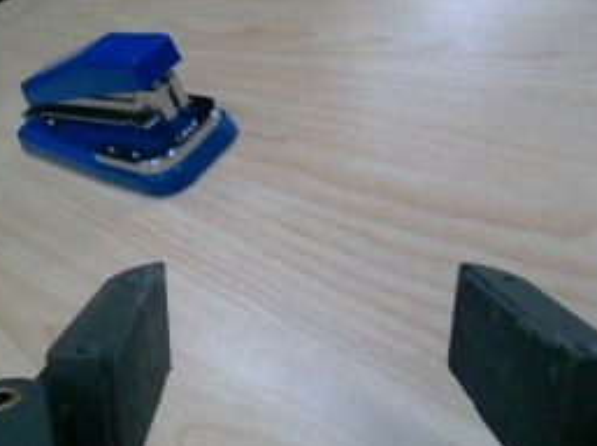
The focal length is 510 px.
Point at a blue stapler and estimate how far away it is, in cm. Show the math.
Position in the image: (117, 124)
Edges: (69, 56), (171, 192)
Apparent size = sqrt((171 - 69)**2 + (192 - 56)**2) = 170 px
Actual size ~ 7.7 cm
Depth = focal length * actual size / apparent size = 510 * 7.7 / 170 = 23.1 cm
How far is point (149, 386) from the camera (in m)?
0.09
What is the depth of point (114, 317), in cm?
7.9
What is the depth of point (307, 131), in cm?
23.5
